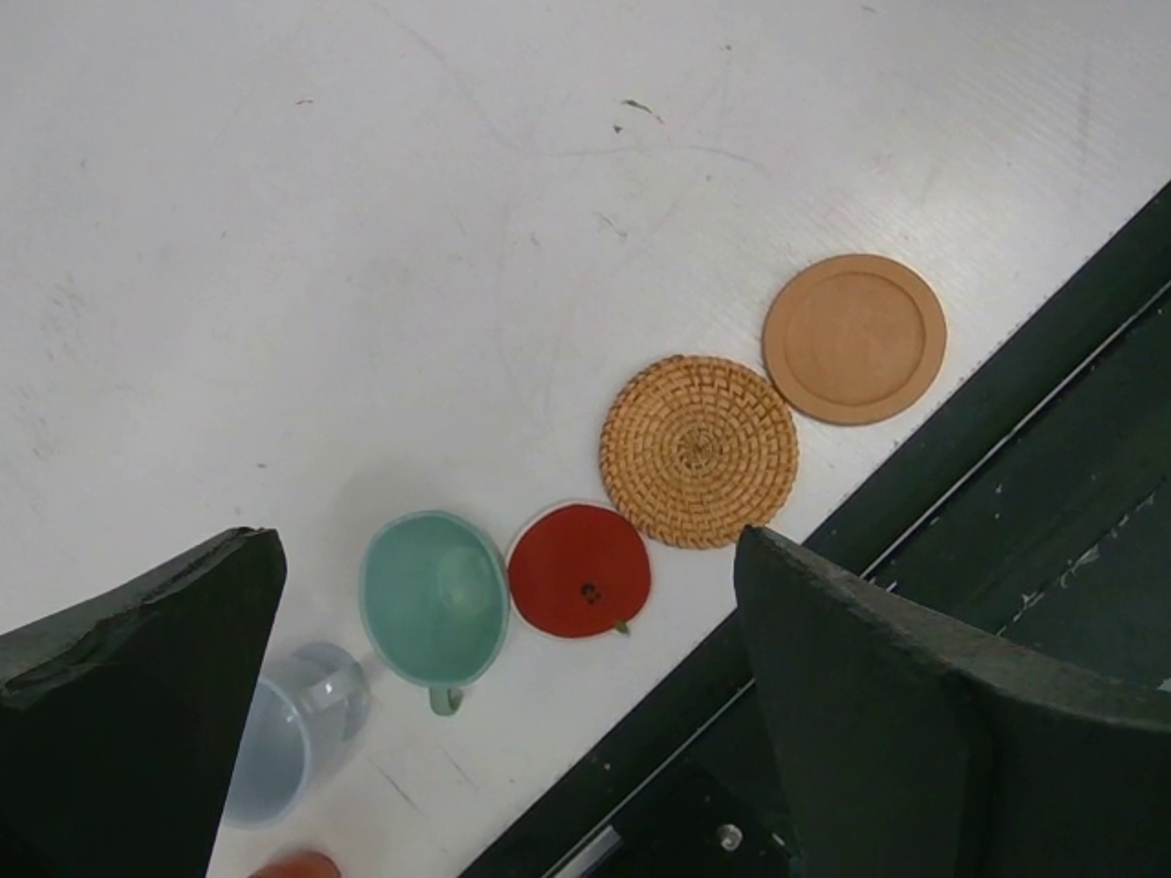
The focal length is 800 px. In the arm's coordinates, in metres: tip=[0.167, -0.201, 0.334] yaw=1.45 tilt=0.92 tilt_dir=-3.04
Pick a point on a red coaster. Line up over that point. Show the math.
Red coaster: at (577, 556)
Going straight down, the gripper lands at: (665, 489)
Error right in the picture ≈ -0.052 m
Error up in the picture ≈ -0.040 m
Picture right, in the arm's axes = (cos(yaw), sin(yaw)) = (cos(1.45), sin(1.45)) = (0.121, 0.993)
Picture up, in the arm's axes = (-sin(yaw), cos(yaw)) = (-0.993, 0.121)
Move = error right × picture right + error up × picture up = -0.052 × (0.121, 0.993) + (-0.040) × (-0.993, 0.121) = (0.033, -0.056) m
New position = tip + move = (0.167, -0.201) + (0.033, -0.056) = (0.200, -0.257) m
Length of the move = √(0.033² + (-0.056)²) = 0.065 m
Lined up before the move (within 0.02 m)? 0.065 ≥ 0.02, so no
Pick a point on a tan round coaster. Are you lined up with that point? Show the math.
Tan round coaster: at (701, 428)
Going straight down, the gripper lands at: (665, 489)
Error right in the picture ≈ 0.020 m
Error up in the picture ≈ 0.034 m
Picture right, in the arm's axes = (cos(yaw), sin(yaw)) = (cos(1.45), sin(1.45)) = (0.121, 0.993)
Picture up, in the arm's axes = (-sin(yaw), cos(yaw)) = (-0.993, 0.121)
Move = error right × picture right + error up × picture up = 0.020 × (0.121, 0.993) + 0.034 × (-0.993, 0.121) = (-0.031, 0.024) m
New position = tip + move = (0.167, -0.201) + (-0.031, 0.024) = (0.136, -0.177) m
Length of the move = √((-0.031)² + 0.024²) = 0.039 m
Lined up (within 0.02 m)? 0.039 ≥ 0.02, so no
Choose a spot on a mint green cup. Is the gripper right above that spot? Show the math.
Mint green cup: at (432, 571)
Going straight down, the gripper lands at: (665, 489)
Error right in the picture ≈ -0.138 m
Error up in the picture ≈ -0.050 m
Picture right, in the arm's axes = (cos(yaw), sin(yaw)) = (cos(1.45), sin(1.45)) = (0.121, 0.993)
Picture up, in the arm's axes = (-sin(yaw), cos(yaw)) = (-0.993, 0.121)
Move = error right × picture right + error up × picture up = -0.138 × (0.121, 0.993) + (-0.050) × (-0.993, 0.121) = (0.033, -0.143) m
New position = tip + move = (0.167, -0.201) + (0.033, -0.143) = (0.200, -0.344) m
Length of the move = √(0.033² + (-0.143)²) = 0.147 m
Lined up (within 0.02 m)? 0.147 ≥ 0.02, so no
